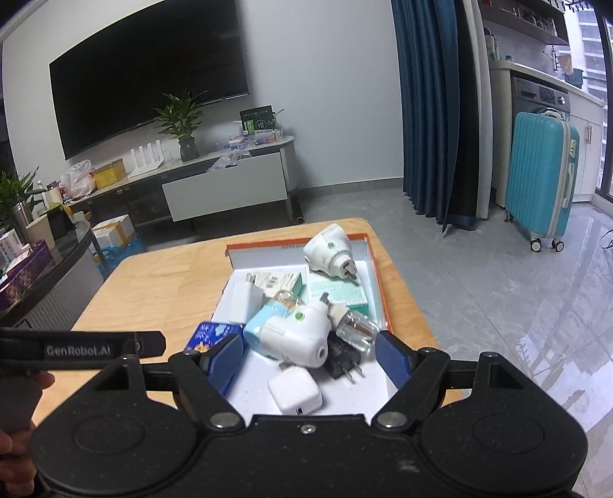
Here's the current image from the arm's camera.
### Estimate, in the real 3D scene, the distance from pixel (330, 375) to pixel (385, 179).
171.8 centimeters

### Looking at this photo, is pixel (422, 115) farther from the camera than pixel (330, 375)?
Yes

### What depth would a depth sensor at the camera report for pixel (99, 416)?
4.7 centimeters

### What's the distance from my viewpoint to pixel (313, 251)?
35.7 centimeters

### What's the depth to pixel (382, 444)?
4.9 centimeters

### Compute the depth of pixel (136, 121) in camera coordinates.
131.9 centimeters

### I want to know how far pixel (385, 179) is from the camera.
177.4 centimeters

### For the log: distance between pixel (313, 251) and pixel (422, 115)?
121.8 centimeters

